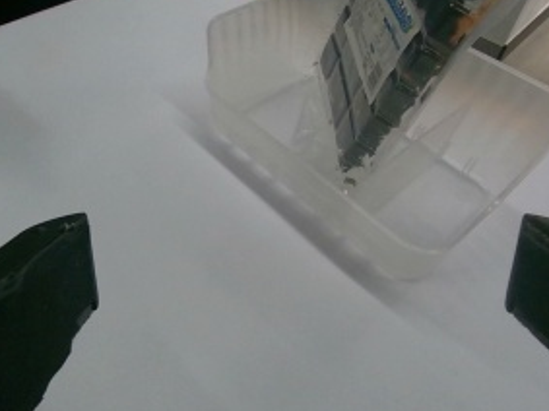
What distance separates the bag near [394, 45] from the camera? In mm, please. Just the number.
252

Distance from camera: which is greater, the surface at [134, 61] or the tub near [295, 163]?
surface at [134, 61]

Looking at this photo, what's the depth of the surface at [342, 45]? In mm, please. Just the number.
331

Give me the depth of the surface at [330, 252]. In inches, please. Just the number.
11.9

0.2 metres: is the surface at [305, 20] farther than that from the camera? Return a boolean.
true

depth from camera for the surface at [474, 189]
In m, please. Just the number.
0.343

